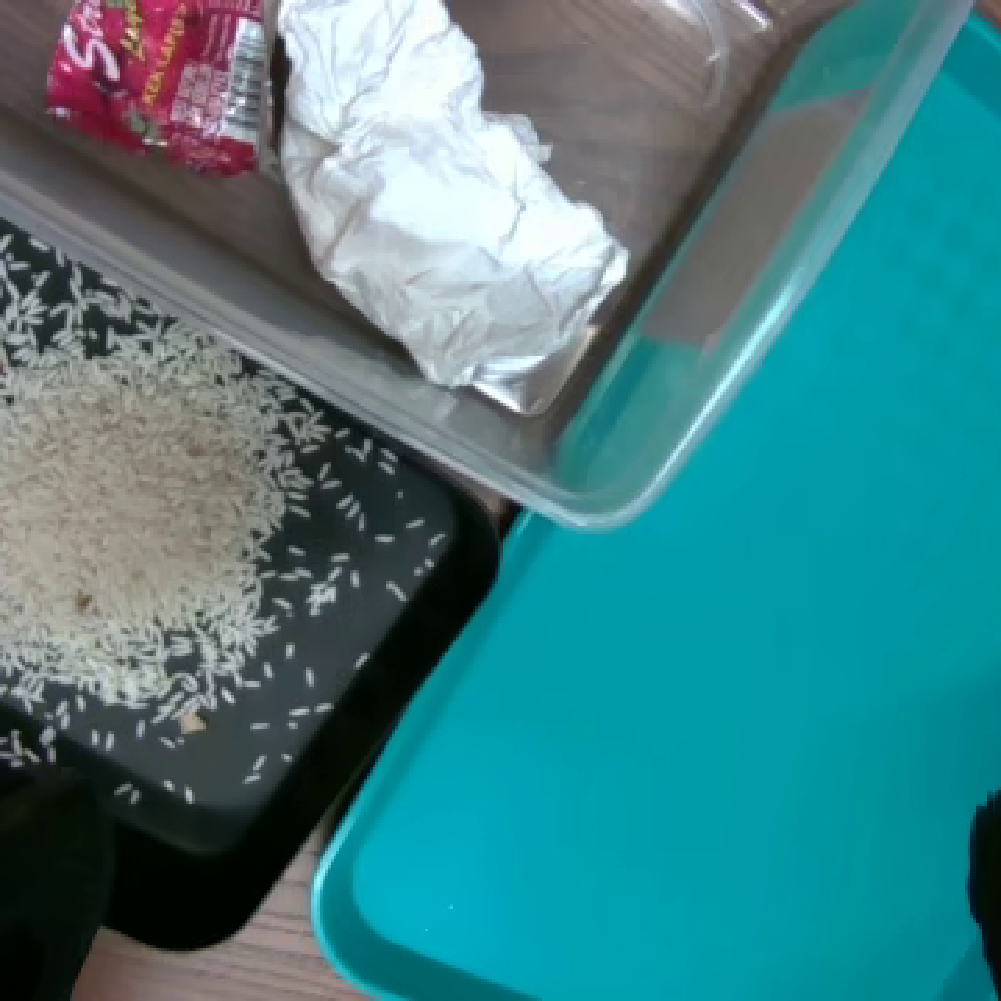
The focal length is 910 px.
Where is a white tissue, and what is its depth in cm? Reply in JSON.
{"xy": [476, 262], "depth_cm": 25.7}
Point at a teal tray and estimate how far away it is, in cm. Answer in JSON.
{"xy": [935, 601], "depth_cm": 36.4}
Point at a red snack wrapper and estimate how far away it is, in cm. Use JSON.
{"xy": [162, 59], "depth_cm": 25.6}
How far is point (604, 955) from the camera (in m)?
0.376
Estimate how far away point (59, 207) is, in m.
0.197
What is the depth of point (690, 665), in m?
0.351
